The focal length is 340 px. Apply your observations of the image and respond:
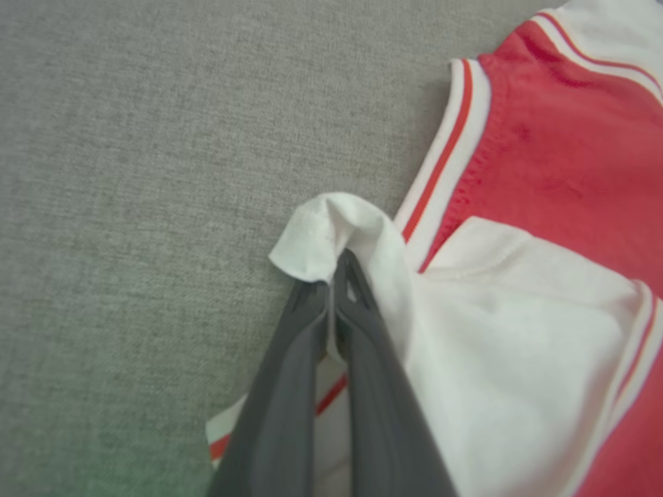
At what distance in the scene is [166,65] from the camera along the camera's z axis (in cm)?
11.3

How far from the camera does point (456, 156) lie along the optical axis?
0.403 ft

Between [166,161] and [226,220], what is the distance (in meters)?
0.027

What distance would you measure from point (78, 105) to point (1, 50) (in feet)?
0.120

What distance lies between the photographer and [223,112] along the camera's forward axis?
0.113 meters

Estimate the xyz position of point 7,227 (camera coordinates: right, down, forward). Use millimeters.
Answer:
(-88, -6, 85)

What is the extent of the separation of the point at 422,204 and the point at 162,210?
83mm

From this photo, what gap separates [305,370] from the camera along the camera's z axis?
2.65 inches

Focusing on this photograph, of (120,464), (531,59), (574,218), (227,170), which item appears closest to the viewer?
(120,464)

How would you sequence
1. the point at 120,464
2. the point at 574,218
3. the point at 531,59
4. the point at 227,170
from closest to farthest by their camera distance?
the point at 120,464, the point at 227,170, the point at 574,218, the point at 531,59

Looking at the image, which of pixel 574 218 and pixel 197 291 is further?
pixel 574 218

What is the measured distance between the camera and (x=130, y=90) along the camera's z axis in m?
0.107

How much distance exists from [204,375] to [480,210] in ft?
0.340

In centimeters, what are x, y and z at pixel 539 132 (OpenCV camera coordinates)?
(8.6, -4.8, 13.9)

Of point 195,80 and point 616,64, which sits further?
point 616,64

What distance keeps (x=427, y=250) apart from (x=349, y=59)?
0.086 m

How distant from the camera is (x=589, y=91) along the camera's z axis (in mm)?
157

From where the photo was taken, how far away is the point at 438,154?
0.121 m

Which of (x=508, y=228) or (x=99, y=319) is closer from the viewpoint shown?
(x=99, y=319)

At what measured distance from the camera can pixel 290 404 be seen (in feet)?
0.202

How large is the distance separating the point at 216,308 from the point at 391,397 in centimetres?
5.3

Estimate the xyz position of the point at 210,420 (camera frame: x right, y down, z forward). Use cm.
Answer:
(-3.1, 4.3, 8.4)

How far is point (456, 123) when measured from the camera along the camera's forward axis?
0.410 ft
